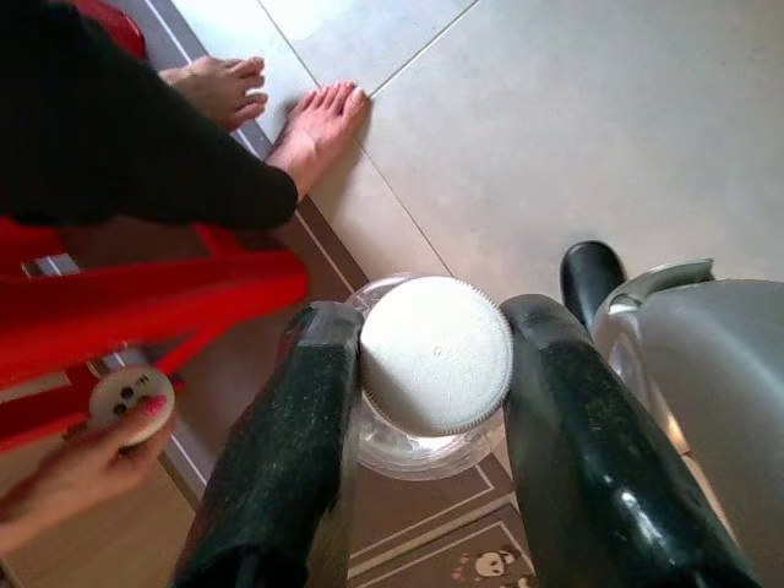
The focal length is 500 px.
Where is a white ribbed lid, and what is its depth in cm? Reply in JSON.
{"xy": [436, 339], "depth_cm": 8.4}
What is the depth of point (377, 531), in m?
0.774
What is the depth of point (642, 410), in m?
0.062
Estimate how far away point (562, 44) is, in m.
0.576
